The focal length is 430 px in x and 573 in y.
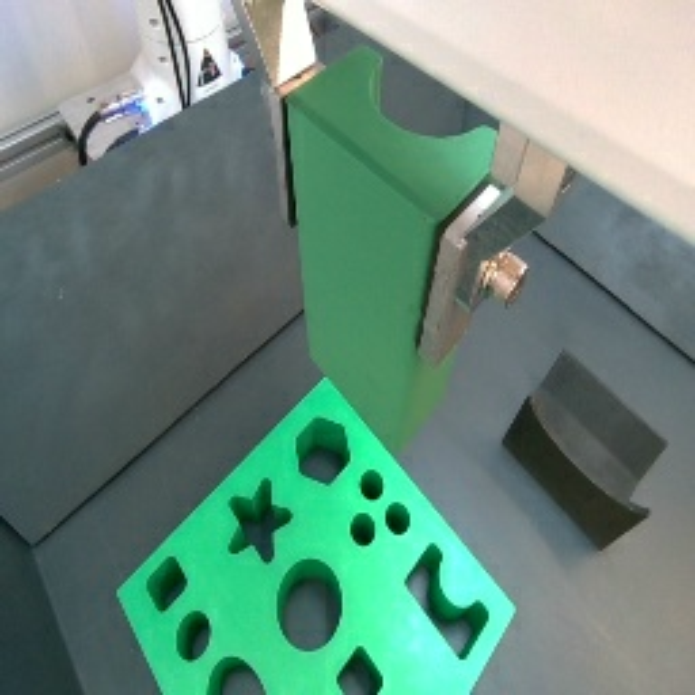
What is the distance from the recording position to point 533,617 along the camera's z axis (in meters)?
0.386

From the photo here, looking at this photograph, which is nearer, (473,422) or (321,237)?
(321,237)

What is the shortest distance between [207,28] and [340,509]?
534 mm

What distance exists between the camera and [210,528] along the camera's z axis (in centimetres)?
36.7

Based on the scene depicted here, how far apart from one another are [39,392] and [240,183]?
24.6cm

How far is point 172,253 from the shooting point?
1.426 ft

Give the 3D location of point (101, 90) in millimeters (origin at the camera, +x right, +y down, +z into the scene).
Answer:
(-382, -313, 677)

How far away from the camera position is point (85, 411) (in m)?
0.402

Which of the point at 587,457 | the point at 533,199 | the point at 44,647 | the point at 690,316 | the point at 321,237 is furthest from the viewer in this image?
the point at 690,316

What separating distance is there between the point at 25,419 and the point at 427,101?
0.557 metres

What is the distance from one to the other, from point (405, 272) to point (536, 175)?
4.3 cm

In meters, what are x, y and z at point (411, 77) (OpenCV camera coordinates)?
(0.097, -0.278, 0.572)

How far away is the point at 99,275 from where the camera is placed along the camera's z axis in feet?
1.272

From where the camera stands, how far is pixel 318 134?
12.7 cm

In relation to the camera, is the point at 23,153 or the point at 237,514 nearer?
the point at 237,514

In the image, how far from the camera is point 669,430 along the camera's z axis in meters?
0.473

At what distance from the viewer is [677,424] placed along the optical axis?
1.563ft

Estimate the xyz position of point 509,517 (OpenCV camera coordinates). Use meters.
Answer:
(0.172, 0.127, 0.428)

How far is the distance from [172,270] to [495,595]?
0.380 m

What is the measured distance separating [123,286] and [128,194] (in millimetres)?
66

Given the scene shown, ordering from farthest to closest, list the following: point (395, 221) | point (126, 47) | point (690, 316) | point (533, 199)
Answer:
point (126, 47), point (690, 316), point (395, 221), point (533, 199)

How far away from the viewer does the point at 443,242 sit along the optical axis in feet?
0.363

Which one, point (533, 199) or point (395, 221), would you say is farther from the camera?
point (395, 221)
